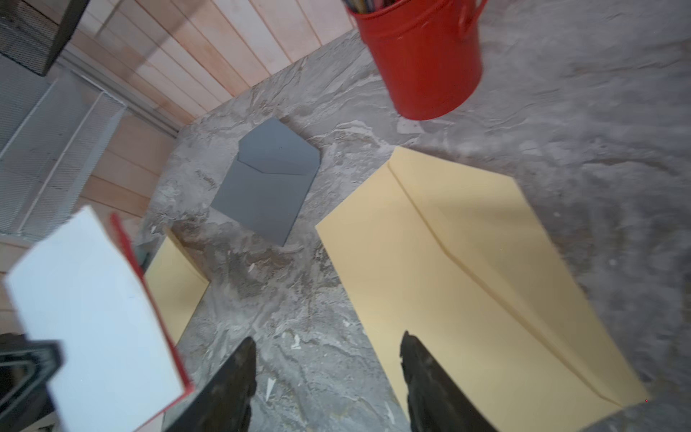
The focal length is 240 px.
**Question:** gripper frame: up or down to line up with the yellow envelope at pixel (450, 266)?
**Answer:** Down

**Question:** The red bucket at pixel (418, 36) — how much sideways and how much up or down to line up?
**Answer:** Right 0.066 metres, up 0.119 metres

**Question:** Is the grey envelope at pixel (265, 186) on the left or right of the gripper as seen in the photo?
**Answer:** Left

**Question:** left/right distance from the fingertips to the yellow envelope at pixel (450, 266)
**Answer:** Right 0.096 metres

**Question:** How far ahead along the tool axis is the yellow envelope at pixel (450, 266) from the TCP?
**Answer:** ~0.098 metres

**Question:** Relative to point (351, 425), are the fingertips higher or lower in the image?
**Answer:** Higher

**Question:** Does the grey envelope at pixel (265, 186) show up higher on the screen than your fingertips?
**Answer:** Yes

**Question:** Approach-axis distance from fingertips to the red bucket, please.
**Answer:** ~0.163 metres

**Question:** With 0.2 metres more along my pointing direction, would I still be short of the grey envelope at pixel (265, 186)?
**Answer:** Yes

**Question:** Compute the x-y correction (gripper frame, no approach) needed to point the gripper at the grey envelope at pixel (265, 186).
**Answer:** Left 0.109 metres, down 0.048 metres

